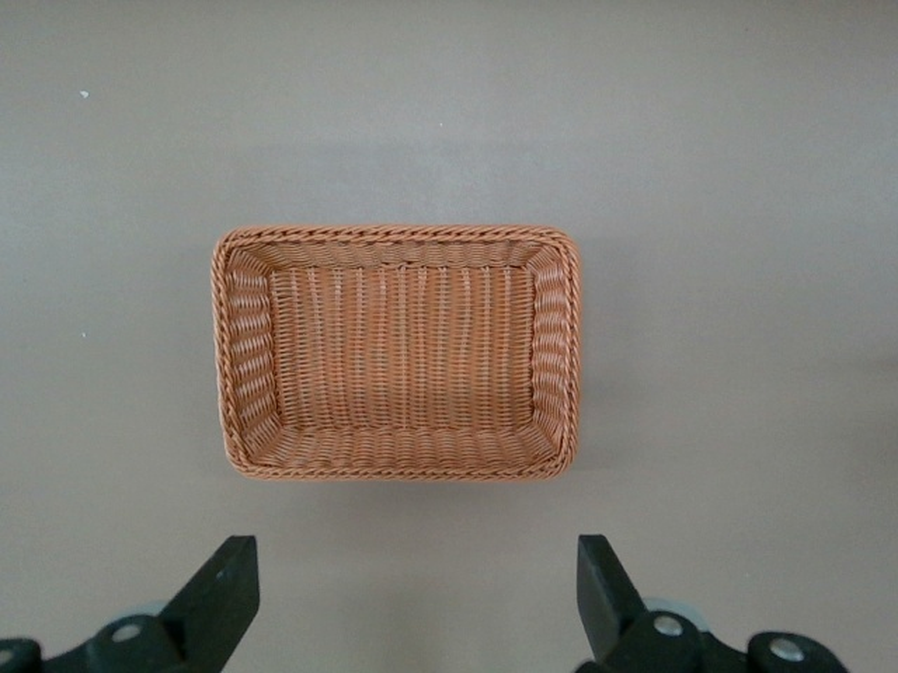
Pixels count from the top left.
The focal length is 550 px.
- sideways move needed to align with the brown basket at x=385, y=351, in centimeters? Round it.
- Just about 6 centimeters to the left.
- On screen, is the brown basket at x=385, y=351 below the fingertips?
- No.
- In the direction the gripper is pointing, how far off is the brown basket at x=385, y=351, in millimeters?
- The brown basket at x=385, y=351 is 413 millimeters ahead.
